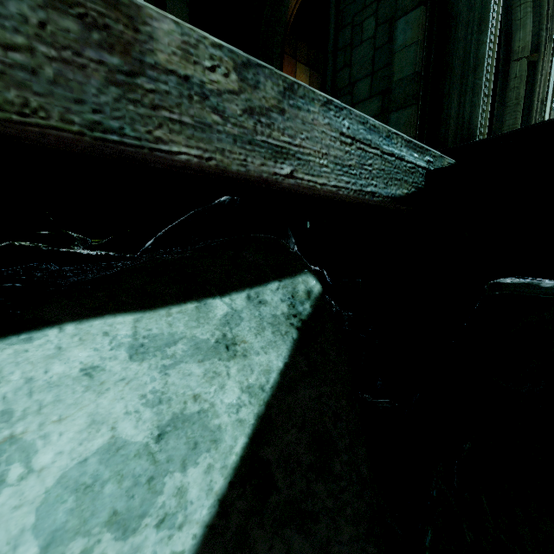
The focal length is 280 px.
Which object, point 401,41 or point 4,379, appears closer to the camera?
point 4,379

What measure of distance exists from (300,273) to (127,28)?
1.53m

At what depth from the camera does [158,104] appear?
1.18 meters

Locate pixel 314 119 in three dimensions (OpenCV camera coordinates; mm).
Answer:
(232, -970, 1710)

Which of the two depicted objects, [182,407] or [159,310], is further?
[159,310]

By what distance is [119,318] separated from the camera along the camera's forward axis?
1.38m

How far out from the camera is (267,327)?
1.67 meters

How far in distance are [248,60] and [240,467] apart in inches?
75.2

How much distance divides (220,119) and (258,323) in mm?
1105

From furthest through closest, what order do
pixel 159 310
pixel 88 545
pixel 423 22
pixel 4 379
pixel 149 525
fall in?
pixel 423 22 > pixel 159 310 > pixel 4 379 > pixel 149 525 > pixel 88 545

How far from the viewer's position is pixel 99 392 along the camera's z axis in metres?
1.12

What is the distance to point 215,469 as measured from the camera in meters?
1.12

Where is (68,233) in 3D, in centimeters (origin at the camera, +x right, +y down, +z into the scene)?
(-481, -101, 640)

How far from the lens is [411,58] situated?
3.65m

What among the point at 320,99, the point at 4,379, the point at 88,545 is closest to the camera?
the point at 88,545

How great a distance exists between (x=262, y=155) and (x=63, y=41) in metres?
0.88

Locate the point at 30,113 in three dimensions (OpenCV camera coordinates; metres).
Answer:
(-0.84, -0.56, 0.94)

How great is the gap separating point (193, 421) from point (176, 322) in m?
0.50

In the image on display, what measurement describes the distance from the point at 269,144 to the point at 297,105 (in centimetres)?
32

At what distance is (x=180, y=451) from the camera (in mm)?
1110

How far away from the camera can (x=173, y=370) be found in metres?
1.30

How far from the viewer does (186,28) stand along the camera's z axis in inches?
47.6

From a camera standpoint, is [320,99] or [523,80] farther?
[523,80]
